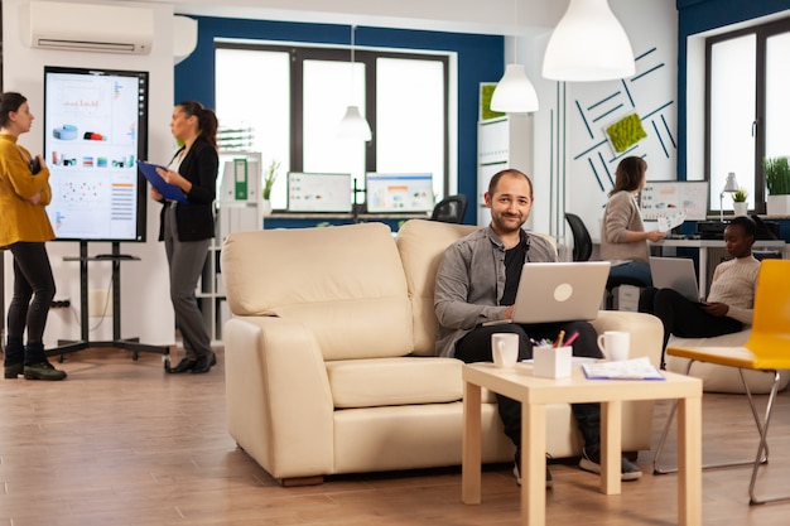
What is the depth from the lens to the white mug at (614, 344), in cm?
303.7
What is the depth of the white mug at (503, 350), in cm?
303.3
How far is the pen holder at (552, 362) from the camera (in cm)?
283.4
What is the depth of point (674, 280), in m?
5.516
